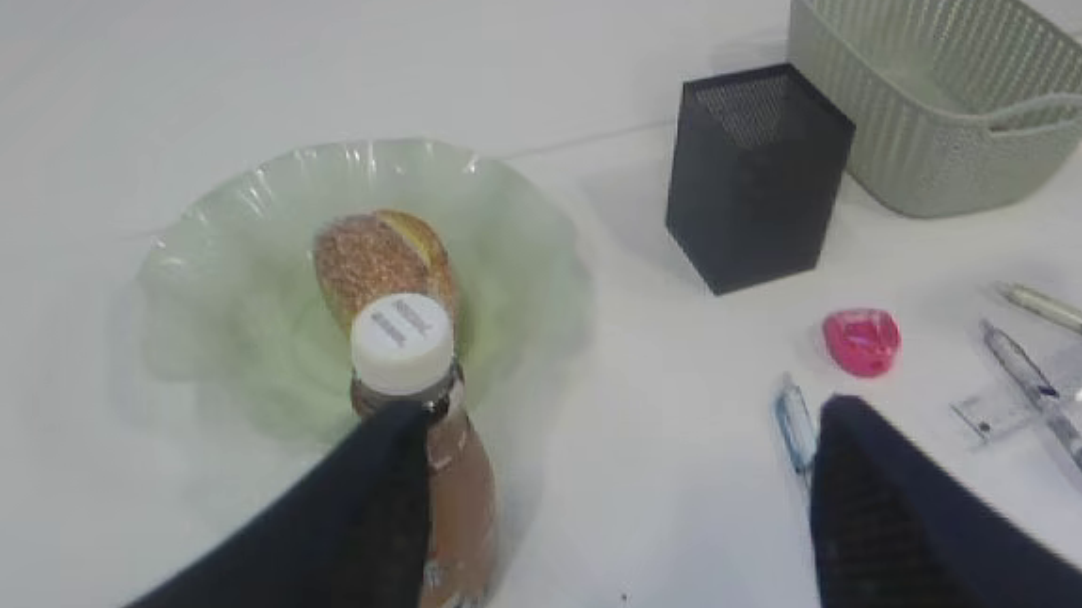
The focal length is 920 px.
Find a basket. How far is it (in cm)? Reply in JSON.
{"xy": [968, 95], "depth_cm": 70.0}
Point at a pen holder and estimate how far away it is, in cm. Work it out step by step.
Position in the image: (763, 142)
Endpoints: (745, 286), (773, 66)
Span in pixels = sqrt((773 - 745)^2 + (286 - 66)^2) = 222 px
Actual span ≈ 13.0 cm
Distance from the camera = focal length * actual span / span in pixels = 920 * 13.0 / 222 = 53.9 cm
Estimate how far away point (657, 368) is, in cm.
50.3
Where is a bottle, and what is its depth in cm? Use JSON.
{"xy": [403, 349], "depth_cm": 29.2}
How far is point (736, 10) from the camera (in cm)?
81.8
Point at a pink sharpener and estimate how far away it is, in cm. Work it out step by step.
Position in the image: (859, 336)
Endpoints: (827, 343), (900, 343)
Span in pixels = 900 - 827 = 73 px
Actual span ≈ 3.8 cm
Distance from the camera = focal length * actual span / span in pixels = 920 * 3.8 / 73 = 47.9 cm
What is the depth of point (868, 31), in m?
0.72
